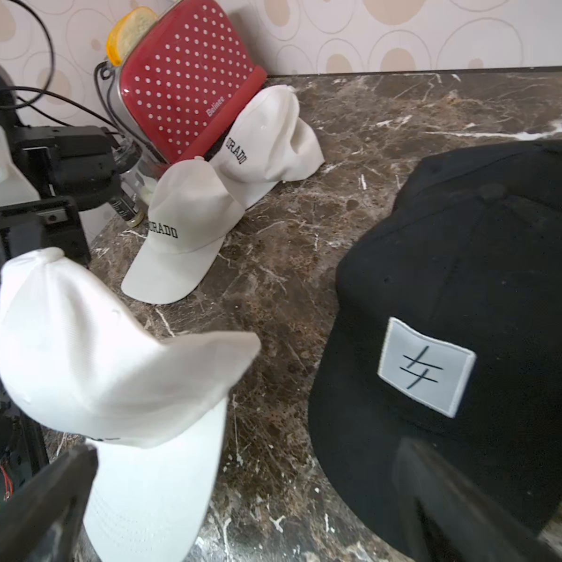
Looking down the gripper's axis, the fingertips are behind the black brim by 0.106 m.
Looking down the gripper's axis, the fingertips are behind the black cap by 0.074 m.
To line the gripper up with the black cap, it needs to move 0.136 m right.
With the gripper as reference, the black brim sits to the right.
